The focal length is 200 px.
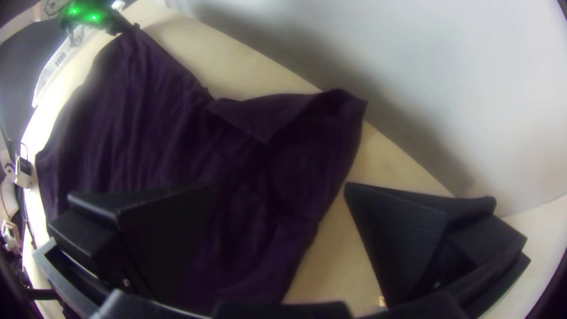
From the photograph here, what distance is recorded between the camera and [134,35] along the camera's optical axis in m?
0.359

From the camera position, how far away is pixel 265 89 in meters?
0.302

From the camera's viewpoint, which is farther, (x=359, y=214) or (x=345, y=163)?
(x=345, y=163)

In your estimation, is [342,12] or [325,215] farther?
[342,12]

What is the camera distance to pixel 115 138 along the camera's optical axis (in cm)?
24.6

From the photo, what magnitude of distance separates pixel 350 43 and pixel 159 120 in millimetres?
411

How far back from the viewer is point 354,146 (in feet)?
0.852

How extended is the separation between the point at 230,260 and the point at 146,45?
17.42 inches

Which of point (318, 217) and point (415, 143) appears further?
point (415, 143)

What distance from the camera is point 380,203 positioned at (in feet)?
0.236

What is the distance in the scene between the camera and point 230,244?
0.199m

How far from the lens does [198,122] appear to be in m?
0.261

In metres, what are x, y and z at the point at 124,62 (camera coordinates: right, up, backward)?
(-0.350, 0.160, -0.320)

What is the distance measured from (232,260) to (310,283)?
98mm

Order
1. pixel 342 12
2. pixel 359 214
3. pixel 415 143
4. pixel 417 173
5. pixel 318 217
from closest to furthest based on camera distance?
pixel 359 214 < pixel 318 217 < pixel 417 173 < pixel 342 12 < pixel 415 143

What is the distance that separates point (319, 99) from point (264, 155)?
10.4cm

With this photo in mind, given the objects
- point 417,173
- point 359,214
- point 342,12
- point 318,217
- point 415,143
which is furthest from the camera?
point 415,143

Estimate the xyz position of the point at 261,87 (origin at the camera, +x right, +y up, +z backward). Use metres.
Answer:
(-0.035, 0.074, -0.303)

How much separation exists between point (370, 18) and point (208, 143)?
0.367 meters

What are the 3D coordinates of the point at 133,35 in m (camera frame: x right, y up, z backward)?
(-0.380, 0.252, -0.360)

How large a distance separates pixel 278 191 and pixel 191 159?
0.379 ft

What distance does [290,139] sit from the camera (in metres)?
0.251

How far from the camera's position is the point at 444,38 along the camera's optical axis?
24.1cm
